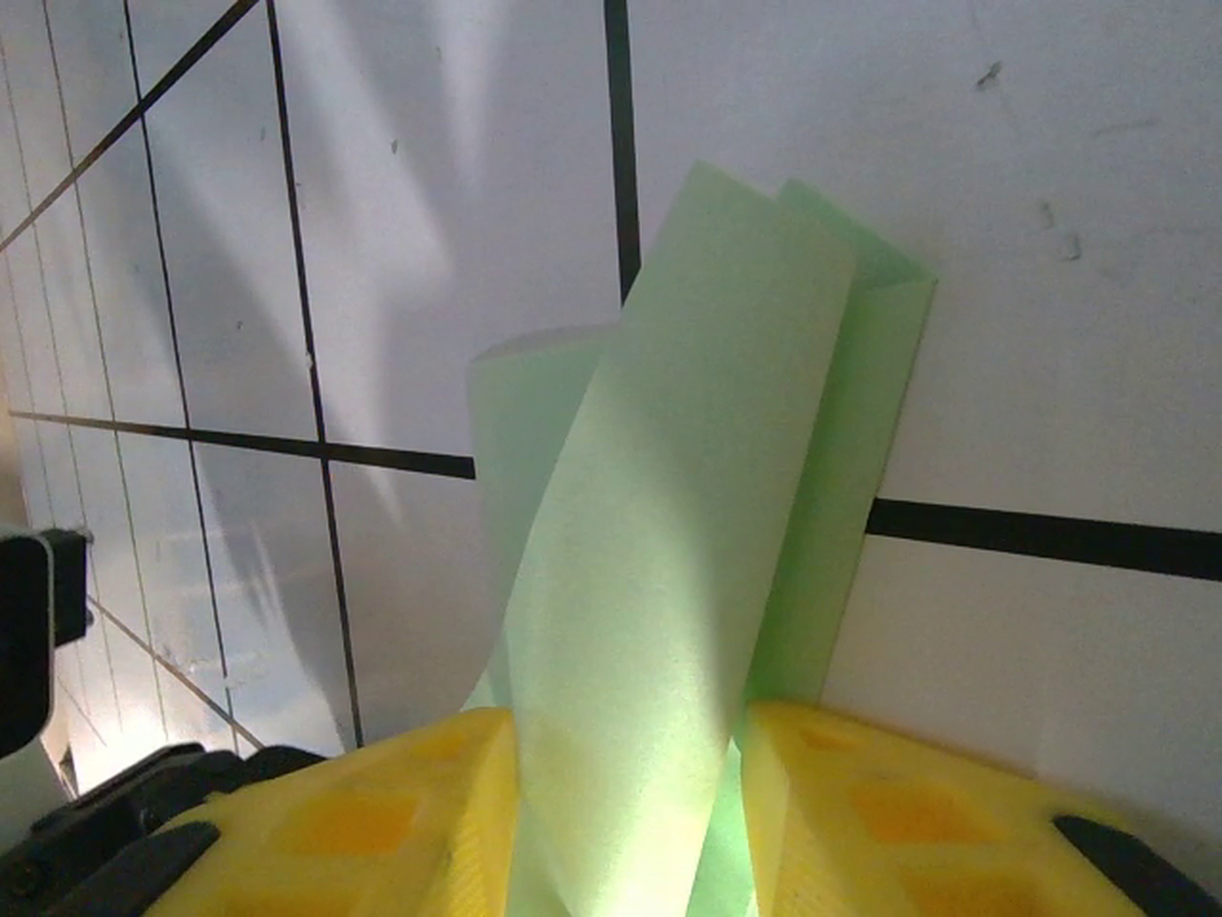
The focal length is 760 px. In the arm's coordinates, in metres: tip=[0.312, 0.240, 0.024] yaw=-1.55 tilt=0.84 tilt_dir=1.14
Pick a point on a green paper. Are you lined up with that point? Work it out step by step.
Green paper: pixel (642, 583)
Going straight down, the gripper lands at: (627, 745)
Offset right in the picture ≈ 0.003 m
Offset up in the picture ≈ 0.022 m
Picture right, in the arm's axes = (cos(yaw), sin(yaw)) = (cos(-1.55), sin(-1.55)) = (0.021, -1.000)
Picture up, in the arm's axes = (-sin(yaw), cos(yaw)) = (1.000, 0.021)
Move = offset right * picture right + offset up * picture up = 0.003 * (0.021, -1.000) + 0.022 * (1.000, 0.021) = (0.022, -0.003) m
Goal = tip + move = (0.312, 0.240) + (0.022, -0.003) = (0.334, 0.237) m
Length of the move = sqrt(0.022^2 + (-0.003)^2) = 0.022 m
Lined up (within 0.02 m)? 0.022 >= 0.02, so no
